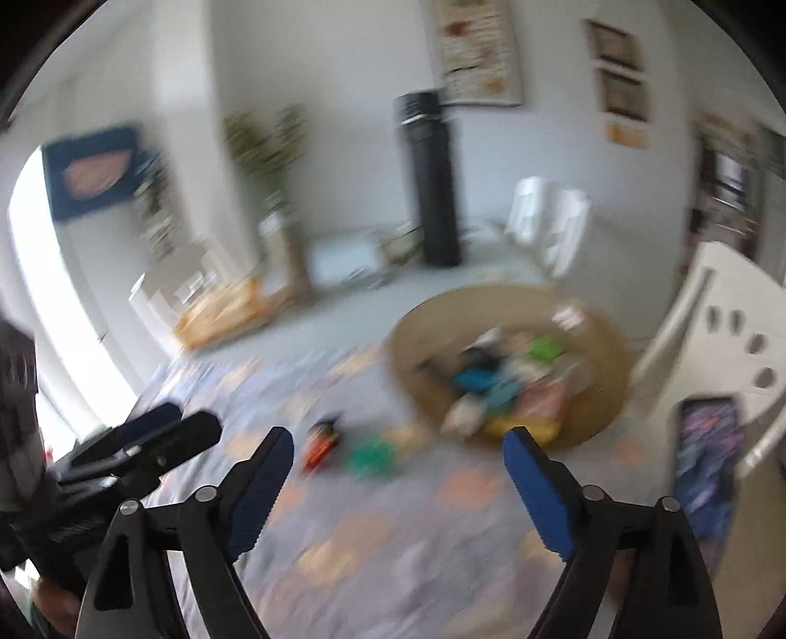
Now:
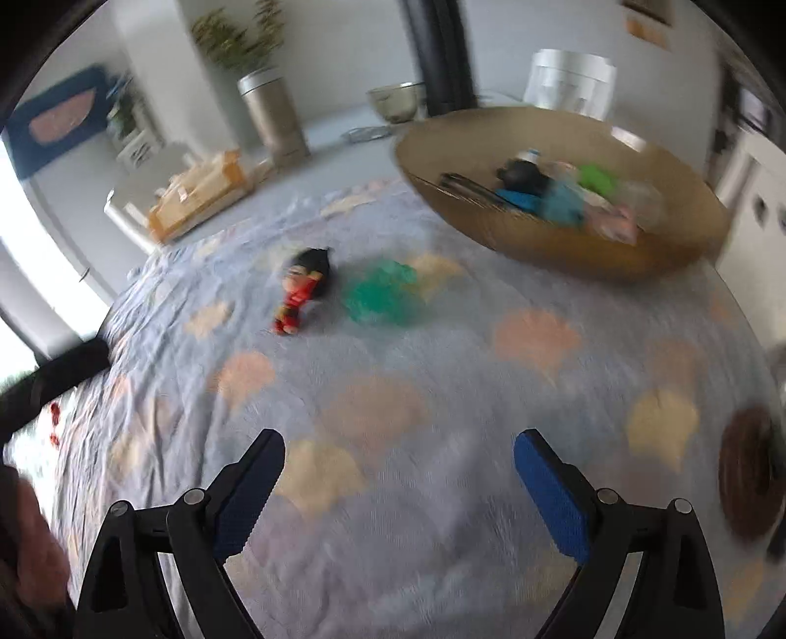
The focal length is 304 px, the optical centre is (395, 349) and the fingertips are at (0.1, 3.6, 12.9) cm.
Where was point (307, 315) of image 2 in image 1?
[324, 463]
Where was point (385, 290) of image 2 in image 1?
[377, 453]
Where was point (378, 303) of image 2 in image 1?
[372, 461]
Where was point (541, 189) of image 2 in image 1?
[492, 371]
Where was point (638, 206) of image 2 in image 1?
[570, 375]
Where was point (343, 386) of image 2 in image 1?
[347, 513]
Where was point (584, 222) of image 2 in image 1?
[517, 405]
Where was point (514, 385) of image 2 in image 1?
[451, 518]
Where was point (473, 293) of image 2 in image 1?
[435, 456]
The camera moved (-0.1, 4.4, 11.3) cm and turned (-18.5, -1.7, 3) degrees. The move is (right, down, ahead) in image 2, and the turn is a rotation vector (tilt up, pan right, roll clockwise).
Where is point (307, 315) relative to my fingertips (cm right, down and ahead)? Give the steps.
Match in image 1: (324, 463)
Lens distortion: too large to triangulate
Depth ≈ 20.5 cm
Right of the camera ≈ -6.1 cm
Down from the camera ≈ -2.4 cm
From the fingertips = (right, down, depth) − fingertips = (-6.1, -2.4, 20.5) − (0.1, 3.6, 12.9) = (-6.2, -6.0, 7.6) cm
Would closing now pinch that exact spot? no
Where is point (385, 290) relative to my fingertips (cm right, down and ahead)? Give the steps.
Match in image 1: (377, 453)
Lens distortion: too large to triangulate
Depth ≈ 18.4 cm
Right of the camera = (x − centre x) × depth ÷ focal length = (385 − 395) × 18.4 ÷ 304 = -0.6 cm
Down from the camera = (y − centre y) × depth ÷ focal length = (290 − 349) × 18.4 ÷ 304 = -3.6 cm
From the fingertips = (right, down, depth) − fingertips = (-0.6, -3.6, 18.4) − (0.1, 3.6, 12.9) = (-0.7, -7.2, 5.5) cm
Would closing now pinch that exact spot? no
